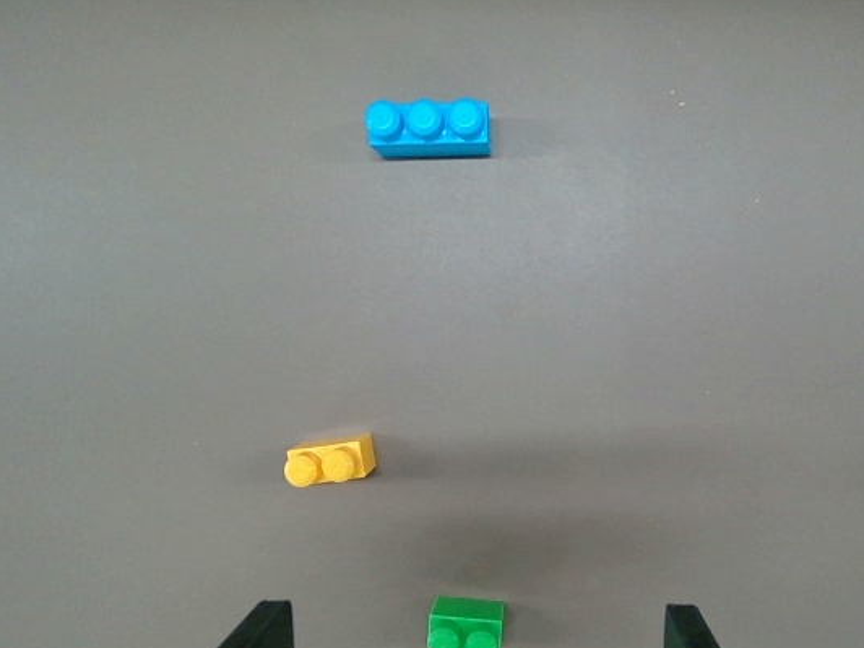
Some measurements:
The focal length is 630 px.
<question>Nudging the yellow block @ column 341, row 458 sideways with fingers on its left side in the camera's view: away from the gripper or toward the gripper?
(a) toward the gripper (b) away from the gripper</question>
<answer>(a)</answer>
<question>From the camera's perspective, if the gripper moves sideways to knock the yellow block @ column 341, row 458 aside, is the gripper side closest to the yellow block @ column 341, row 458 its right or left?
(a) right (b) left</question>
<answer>(b)</answer>
